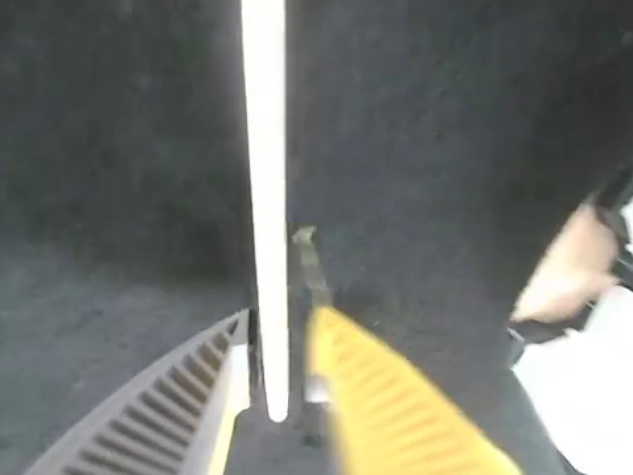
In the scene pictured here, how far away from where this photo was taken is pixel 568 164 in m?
0.156

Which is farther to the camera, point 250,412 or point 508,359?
point 508,359

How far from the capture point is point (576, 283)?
18.1cm

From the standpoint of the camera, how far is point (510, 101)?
0.141 meters

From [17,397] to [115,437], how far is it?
0.187ft

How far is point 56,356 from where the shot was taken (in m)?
0.131

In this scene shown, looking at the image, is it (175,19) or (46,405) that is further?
(46,405)

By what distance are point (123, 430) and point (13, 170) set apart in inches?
2.07

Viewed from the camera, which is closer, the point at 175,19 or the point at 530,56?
the point at 175,19

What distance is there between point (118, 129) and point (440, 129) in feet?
0.231

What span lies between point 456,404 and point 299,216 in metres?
0.092

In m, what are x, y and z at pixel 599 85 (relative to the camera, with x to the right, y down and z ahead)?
(0.067, -0.036, 0.147)

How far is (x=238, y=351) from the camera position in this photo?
4.48 inches

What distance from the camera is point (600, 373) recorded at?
207mm

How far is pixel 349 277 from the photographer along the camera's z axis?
0.150m

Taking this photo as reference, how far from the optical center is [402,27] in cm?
12.3

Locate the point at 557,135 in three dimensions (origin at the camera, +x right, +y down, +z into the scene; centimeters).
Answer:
(5.9, -2.5, 15.0)
